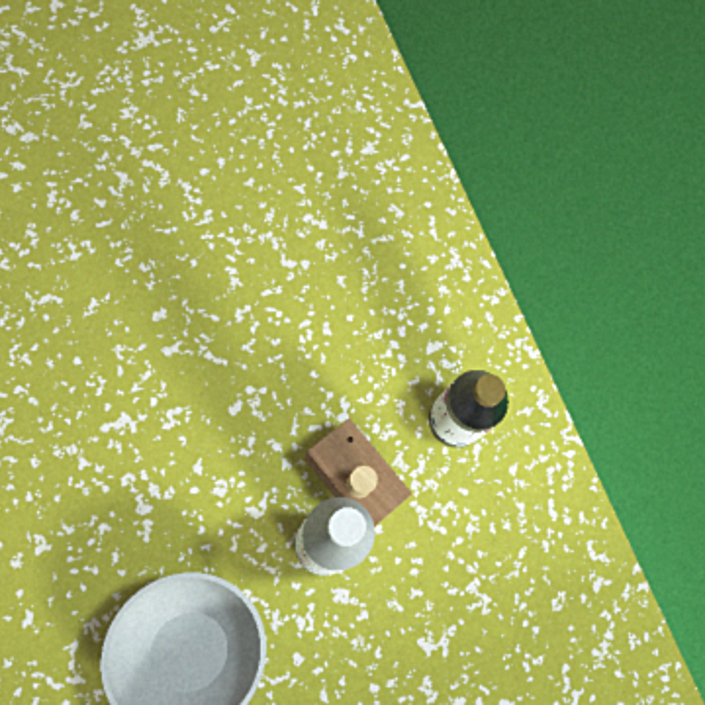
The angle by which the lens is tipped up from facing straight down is 19°.
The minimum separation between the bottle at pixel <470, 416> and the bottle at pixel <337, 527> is 0.137m.
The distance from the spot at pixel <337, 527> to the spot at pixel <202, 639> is 0.244m.
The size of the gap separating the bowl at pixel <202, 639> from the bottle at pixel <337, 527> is 0.061m.
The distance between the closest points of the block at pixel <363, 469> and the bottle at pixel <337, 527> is 0.007m.
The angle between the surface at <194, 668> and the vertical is 90°.
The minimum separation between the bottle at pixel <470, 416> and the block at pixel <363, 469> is 0.073m.
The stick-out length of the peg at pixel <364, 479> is 0.038m.
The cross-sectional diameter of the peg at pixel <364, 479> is 0.027m.
